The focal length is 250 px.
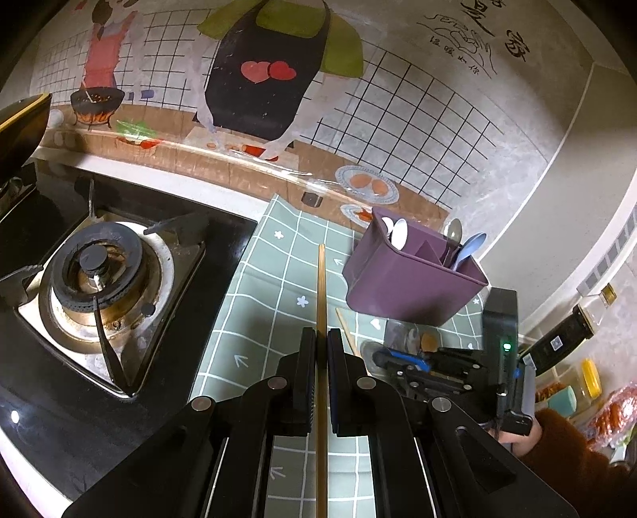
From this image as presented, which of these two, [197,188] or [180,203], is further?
[197,188]

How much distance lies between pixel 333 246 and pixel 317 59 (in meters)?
0.29

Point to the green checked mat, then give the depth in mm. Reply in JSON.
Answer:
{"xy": [263, 303], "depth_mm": 258}

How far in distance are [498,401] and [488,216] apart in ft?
1.30

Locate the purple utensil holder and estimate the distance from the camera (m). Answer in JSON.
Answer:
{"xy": [410, 279], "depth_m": 0.267}

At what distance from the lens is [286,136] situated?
34.1 centimetres

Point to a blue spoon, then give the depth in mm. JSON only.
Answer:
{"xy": [470, 247], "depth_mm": 326}

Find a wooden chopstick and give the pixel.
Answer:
[322,287]

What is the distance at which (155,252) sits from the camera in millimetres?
239

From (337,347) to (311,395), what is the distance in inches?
1.19

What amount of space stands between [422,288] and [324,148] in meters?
0.25

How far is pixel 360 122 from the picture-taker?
32.0cm

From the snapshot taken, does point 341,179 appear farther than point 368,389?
Yes

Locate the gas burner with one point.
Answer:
[100, 263]

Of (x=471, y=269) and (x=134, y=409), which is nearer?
(x=134, y=409)

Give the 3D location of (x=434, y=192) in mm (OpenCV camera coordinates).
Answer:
(203, -136, 386)

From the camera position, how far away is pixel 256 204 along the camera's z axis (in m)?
0.39

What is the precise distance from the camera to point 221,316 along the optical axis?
0.741 feet

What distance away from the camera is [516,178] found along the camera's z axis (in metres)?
0.34

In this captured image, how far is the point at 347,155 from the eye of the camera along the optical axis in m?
0.36

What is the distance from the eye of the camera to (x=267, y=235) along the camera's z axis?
32.7cm

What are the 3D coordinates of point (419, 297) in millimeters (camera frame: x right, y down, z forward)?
(125, 35, 289)
